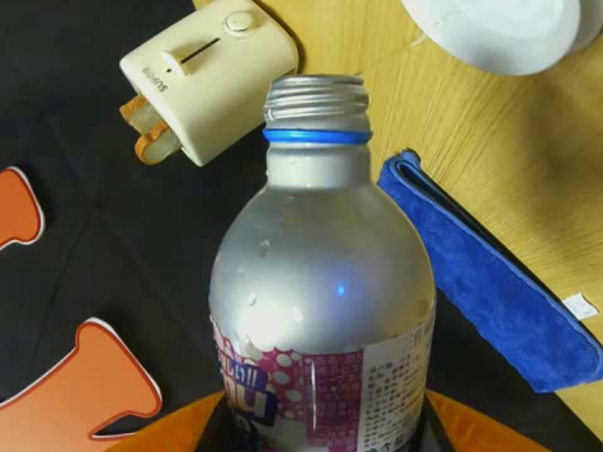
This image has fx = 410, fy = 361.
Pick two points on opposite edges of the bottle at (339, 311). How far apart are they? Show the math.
True span ≈ 5.5 cm
Edge pixels: (211, 311), (433, 311)
Apparent span = 433 − 211 = 222 px
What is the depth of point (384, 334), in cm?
8.9
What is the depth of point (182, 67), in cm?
33.1
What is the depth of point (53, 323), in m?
0.42
